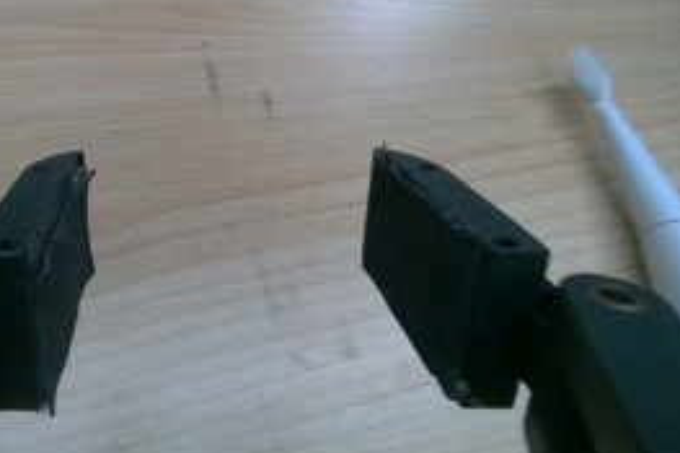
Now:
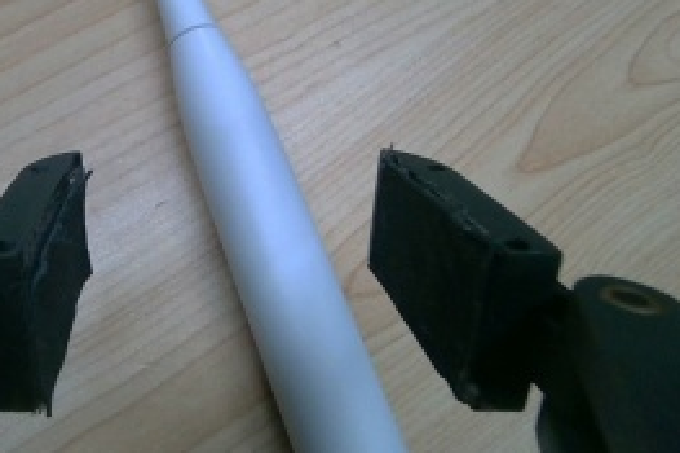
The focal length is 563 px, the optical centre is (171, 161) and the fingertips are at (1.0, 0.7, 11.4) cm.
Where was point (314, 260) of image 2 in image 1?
out of view
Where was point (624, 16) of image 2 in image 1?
out of view
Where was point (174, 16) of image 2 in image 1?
[655, 206]
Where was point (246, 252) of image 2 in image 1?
out of view
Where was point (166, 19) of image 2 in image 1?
[643, 206]
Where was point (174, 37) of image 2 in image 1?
[654, 222]
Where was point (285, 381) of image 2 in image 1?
out of view
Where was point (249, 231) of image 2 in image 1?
out of view
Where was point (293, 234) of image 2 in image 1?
out of view
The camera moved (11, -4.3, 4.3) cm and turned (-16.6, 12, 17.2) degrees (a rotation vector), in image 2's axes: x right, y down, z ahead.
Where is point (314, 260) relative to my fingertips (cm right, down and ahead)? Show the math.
Same point in image 1: out of view, so can't triangulate
Depth ≈ 14.1 cm
Right of the camera = (x − centre x) × depth ÷ focal length = (314 − 171) × 14.1 ÷ 563 = 3.6 cm
Down from the camera = (y − centre y) × depth ÷ focal length = (260 − 161) × 14.1 ÷ 563 = 2.5 cm
Offset = (right, down, depth) − fingertips = (3.6, 2.5, 14.1) − (1.0, 0.7, 11.4) = (2.6, 1.8, 2.7) cm
If I closed now, would that point be between the fingertips? no
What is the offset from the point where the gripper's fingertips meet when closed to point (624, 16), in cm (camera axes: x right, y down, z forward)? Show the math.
Same point in image 1: out of view, so can't triangulate
Depth ≈ 19.4 cm
Right of the camera ≈ 15.8 cm
Down from the camera ≈ -5.0 cm
Offset = (right, down, depth) − fingertips = (15.8, -5.0, 19.4) − (1.0, 0.7, 11.4) = (14.8, -5.7, 8.0) cm
If I closed now, would that point be between the fingertips? no
